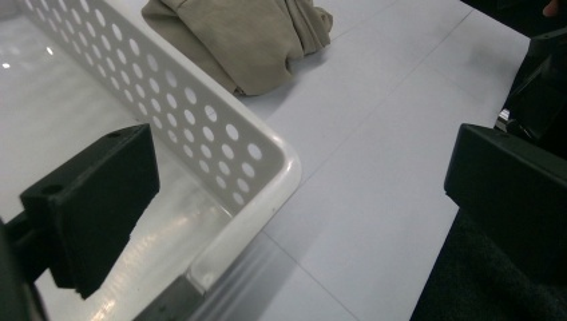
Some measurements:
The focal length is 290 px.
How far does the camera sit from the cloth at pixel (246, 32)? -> 217 mm
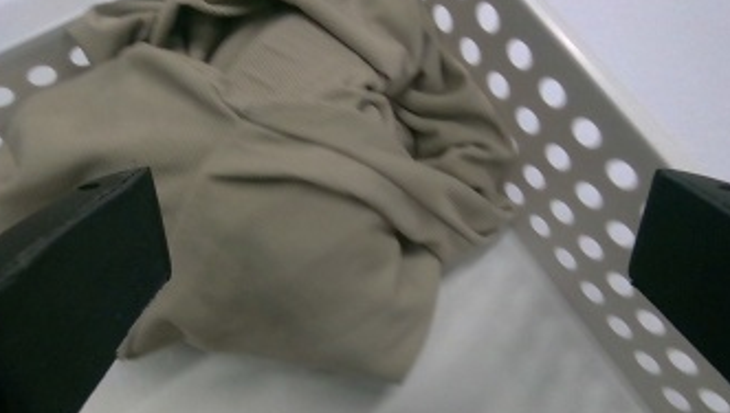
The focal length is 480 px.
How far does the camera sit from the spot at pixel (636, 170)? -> 126 mm
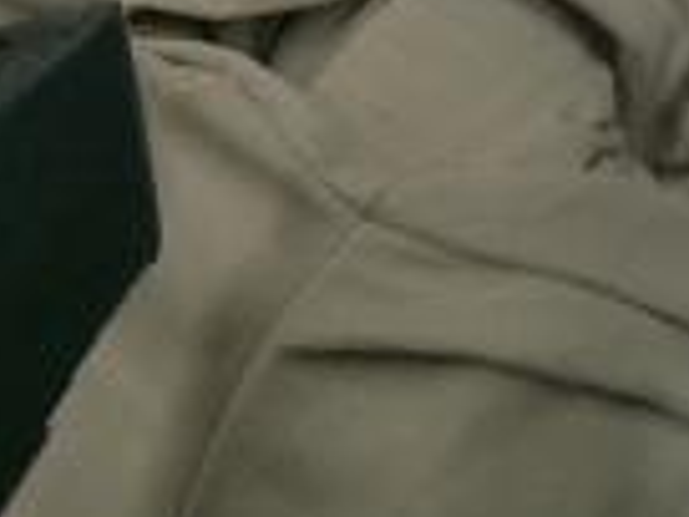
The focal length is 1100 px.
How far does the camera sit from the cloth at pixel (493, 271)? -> 125 mm
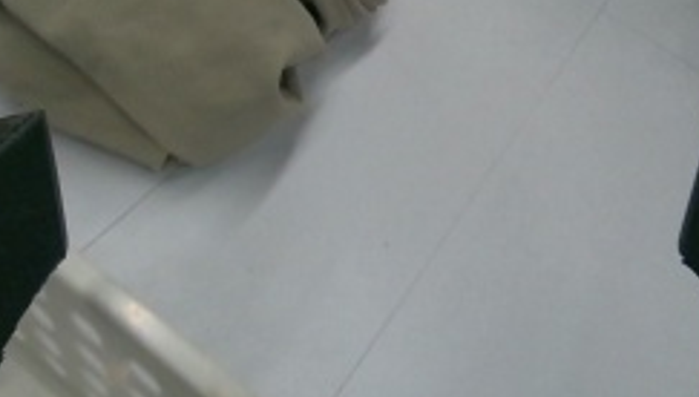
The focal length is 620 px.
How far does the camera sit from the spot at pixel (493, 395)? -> 208 mm
